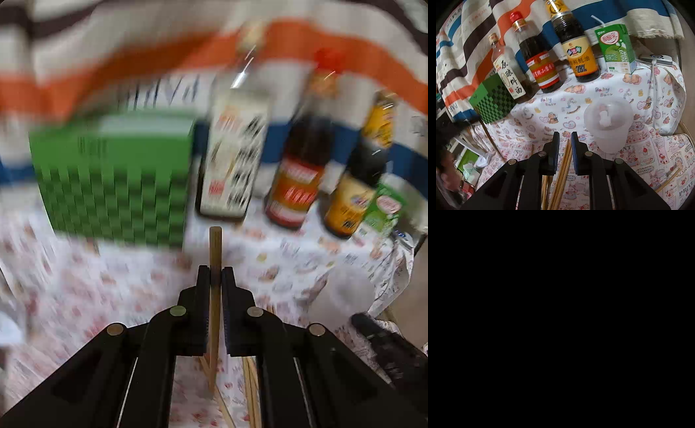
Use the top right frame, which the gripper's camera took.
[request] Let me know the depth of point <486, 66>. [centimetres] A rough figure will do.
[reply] About 28 cm.
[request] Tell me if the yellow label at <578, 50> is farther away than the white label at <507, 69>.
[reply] Nope.
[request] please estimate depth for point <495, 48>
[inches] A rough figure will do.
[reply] About 8 in.
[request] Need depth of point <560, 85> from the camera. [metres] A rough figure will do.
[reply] About 0.26 m.
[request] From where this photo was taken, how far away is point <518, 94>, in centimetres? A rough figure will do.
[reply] About 27 cm.
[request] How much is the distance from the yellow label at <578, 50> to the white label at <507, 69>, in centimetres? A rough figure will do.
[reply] About 20 cm.
